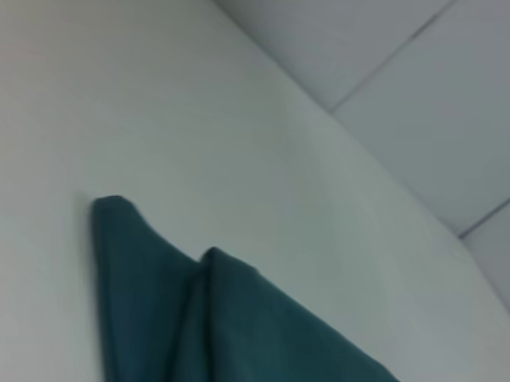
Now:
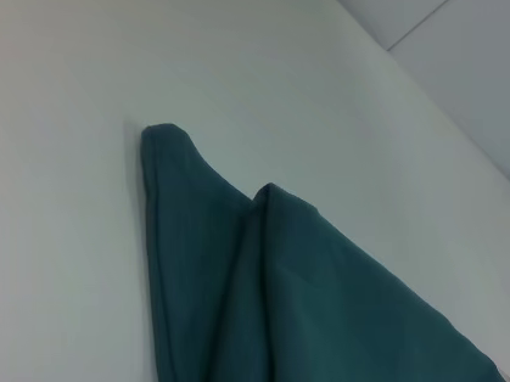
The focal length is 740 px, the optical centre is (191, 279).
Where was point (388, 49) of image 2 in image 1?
[330, 110]
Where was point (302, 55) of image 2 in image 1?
[245, 121]
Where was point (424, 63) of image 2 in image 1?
[364, 123]
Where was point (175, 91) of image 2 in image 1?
[123, 162]
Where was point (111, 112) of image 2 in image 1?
[61, 184]
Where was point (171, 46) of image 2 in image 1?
[118, 120]
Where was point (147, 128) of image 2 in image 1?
[96, 200]
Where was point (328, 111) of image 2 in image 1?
[271, 173]
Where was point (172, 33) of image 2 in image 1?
[119, 107]
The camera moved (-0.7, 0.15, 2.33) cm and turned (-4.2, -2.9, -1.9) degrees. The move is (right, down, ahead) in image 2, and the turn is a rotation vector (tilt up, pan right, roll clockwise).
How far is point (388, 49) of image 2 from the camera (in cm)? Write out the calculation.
In image 1: (330, 110)
Lens distortion: small
With the camera's turn undone = (330, 110) rotated by (4.2, 2.9, 1.9) degrees = (379, 55)
Disparity in x = 379 − 388 = -9 px, too small to triangulate
Depth by eye ≈ 108.1 cm
